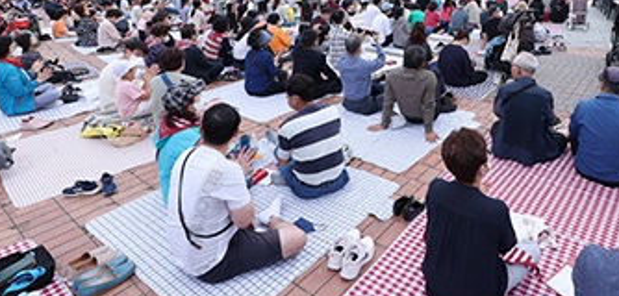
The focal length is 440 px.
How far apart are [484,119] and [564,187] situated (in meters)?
1.93

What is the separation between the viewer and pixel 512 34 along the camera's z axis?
23.3 feet

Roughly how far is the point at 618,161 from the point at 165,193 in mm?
3868

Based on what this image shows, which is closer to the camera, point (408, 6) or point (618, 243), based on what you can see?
point (618, 243)

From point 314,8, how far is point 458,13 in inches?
165

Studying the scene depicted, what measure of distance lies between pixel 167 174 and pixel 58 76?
250 inches

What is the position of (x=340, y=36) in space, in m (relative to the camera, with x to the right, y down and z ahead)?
(0.58, -1.92, 7.35)

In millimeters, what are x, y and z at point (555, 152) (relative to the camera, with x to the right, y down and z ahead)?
(2537, 60, 4122)

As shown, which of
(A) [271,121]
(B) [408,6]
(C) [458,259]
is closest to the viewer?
(C) [458,259]

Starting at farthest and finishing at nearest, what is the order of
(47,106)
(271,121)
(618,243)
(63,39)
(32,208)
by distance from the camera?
(63,39) > (47,106) > (271,121) > (32,208) > (618,243)

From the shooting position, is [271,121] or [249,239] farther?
[271,121]

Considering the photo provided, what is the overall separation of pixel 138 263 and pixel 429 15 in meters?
9.34

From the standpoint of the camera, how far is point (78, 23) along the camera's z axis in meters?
12.8

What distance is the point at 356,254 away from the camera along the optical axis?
3175 mm

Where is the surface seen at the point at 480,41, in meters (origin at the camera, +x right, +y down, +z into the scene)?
(4.32, -2.66, 10.16)

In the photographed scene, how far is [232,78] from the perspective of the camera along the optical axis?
847 centimetres

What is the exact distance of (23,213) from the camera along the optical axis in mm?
4541

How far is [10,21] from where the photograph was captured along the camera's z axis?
496 inches

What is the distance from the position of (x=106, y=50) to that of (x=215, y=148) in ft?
31.9

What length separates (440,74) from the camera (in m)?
6.27

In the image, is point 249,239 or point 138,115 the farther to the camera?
point 138,115

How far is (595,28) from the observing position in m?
10.9

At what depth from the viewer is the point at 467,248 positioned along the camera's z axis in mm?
2297
